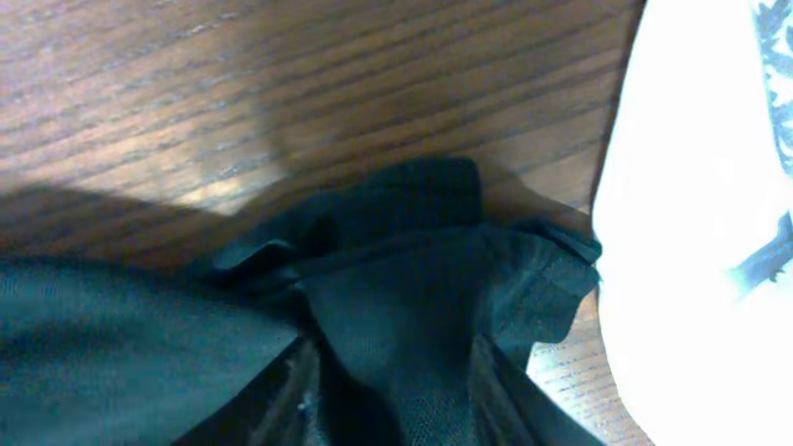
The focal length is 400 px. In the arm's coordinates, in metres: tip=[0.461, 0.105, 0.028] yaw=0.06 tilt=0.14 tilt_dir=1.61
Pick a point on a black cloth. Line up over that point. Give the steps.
Black cloth: pixel (409, 285)
Where the gripper would land: (392, 354)
Offset right in the image ≈ 0.004 m
Offset up in the image ≈ 0.015 m
Image right, in the arm's axes = (cos(yaw), sin(yaw)) = (cos(0.06), sin(0.06)) = (0.998, 0.060)
Image up, in the arm's axes = (-sin(yaw), cos(yaw)) = (-0.060, 0.998)
Move = offset right × image right + offset up × image up = 0.004 × (0.998, 0.060) + 0.015 × (-0.060, 0.998) = (0.003, 0.015) m
Target = tip + move = (0.461, 0.105) + (0.003, 0.015) = (0.464, 0.120) m
Distance to move = √(0.003² + 0.015²) = 0.015 m
Lined up to begin with (within 0.02 m)? 0.015 < 0.02, so yes
